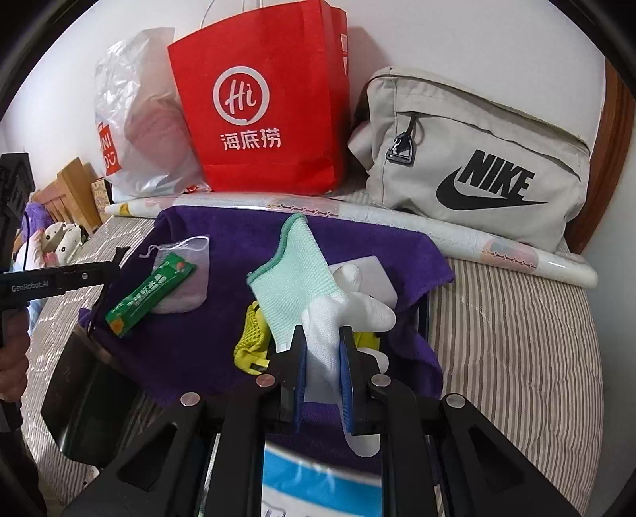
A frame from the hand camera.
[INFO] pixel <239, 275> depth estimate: 25 centimetres.
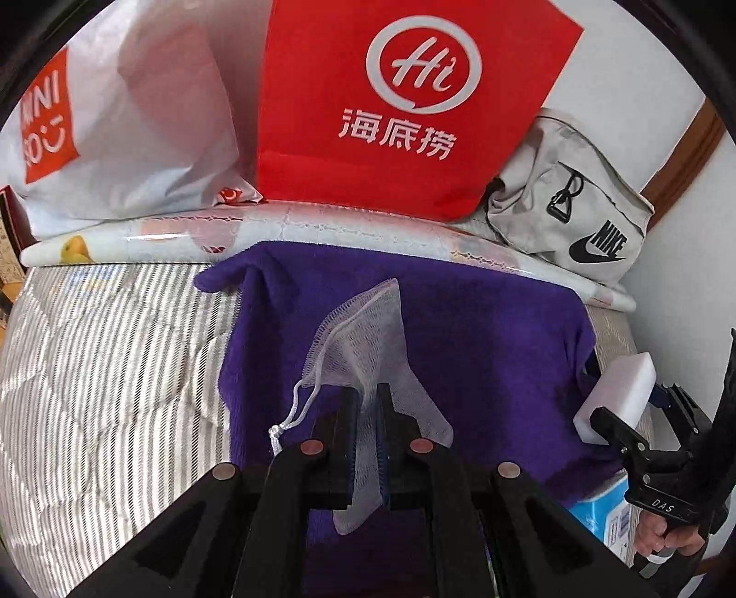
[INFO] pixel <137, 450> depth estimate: 12 centimetres.
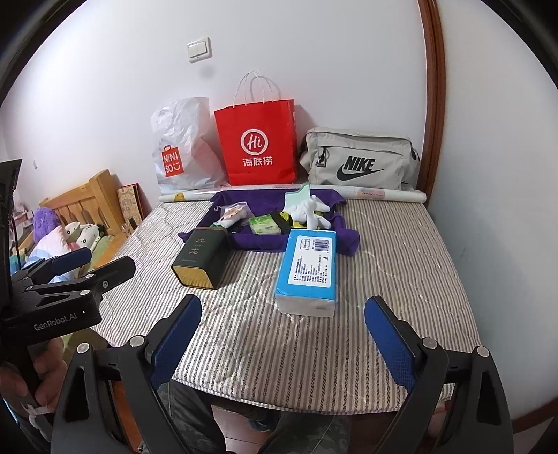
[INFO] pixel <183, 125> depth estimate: 55 centimetres.
